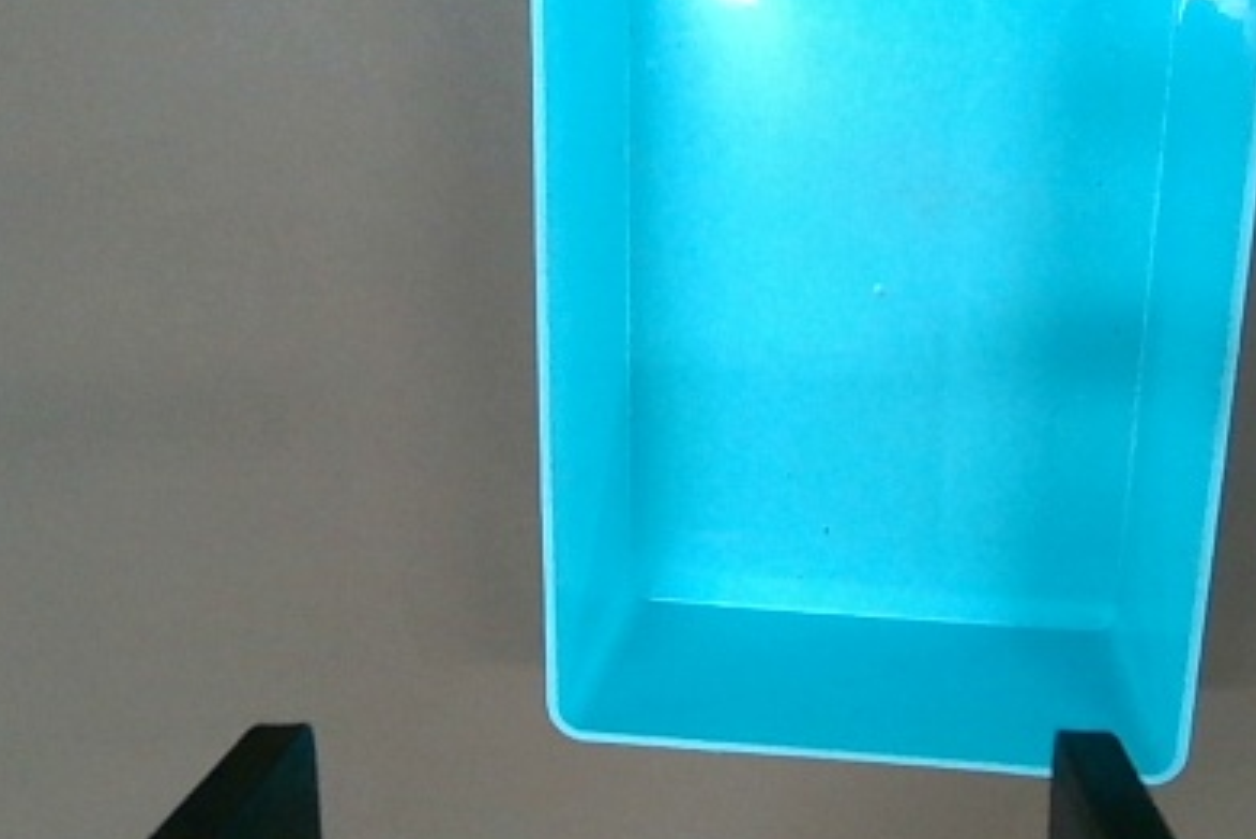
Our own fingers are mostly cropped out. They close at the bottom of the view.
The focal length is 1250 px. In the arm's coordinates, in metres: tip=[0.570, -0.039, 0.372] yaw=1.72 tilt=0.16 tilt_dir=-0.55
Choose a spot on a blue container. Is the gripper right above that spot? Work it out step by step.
Blue container: pixel (897, 143)
Where the gripper would land: (830, 291)
Gap right in the picture: about 0.028 m
Gap up in the picture: about 0.063 m
Picture right, in the arm's axes = (cos(yaw), sin(yaw)) = (cos(1.72), sin(1.72)) = (-0.149, 0.989)
Picture up, in the arm's axes = (-sin(yaw), cos(yaw)) = (-0.989, -0.149)
Move = gap right * picture right + gap up * picture up = 0.028 * (-0.149, 0.989) + 0.063 * (-0.989, -0.149) = (-0.066, 0.018) m
New position = tip + move = (0.570, -0.039) + (-0.066, 0.018) = (0.504, -0.021) m
Length of the move = sqrt((-0.066)^2 + 0.018^2) = 0.068 m
Lined up (within 0.02 m)? 0.068 >= 0.02, so no
